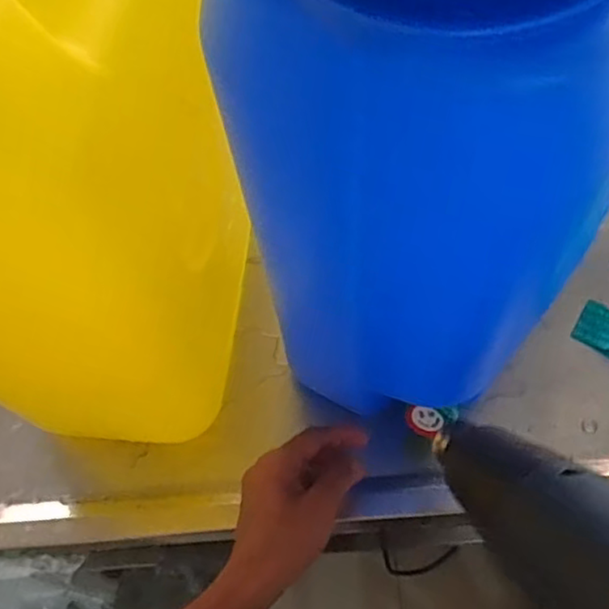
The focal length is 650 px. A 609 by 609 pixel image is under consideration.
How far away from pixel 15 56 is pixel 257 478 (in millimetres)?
293

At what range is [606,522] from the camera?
0.275 metres

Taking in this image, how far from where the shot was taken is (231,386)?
1.850 ft

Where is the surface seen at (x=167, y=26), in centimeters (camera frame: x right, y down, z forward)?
(-6.1, -12.1, 31.1)

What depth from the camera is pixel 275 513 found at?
412mm

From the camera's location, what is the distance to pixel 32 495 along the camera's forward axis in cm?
53.1

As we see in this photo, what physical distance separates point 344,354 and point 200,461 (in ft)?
0.569

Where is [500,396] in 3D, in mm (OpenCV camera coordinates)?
(167, 81, 544)

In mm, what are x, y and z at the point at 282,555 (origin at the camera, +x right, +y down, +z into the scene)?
(-14, 165, 407)

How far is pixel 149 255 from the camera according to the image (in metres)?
0.365

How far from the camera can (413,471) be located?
513 mm

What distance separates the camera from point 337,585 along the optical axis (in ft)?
4.118

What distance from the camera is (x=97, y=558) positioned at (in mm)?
893

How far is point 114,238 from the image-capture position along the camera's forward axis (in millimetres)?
345

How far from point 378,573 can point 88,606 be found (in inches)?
22.13
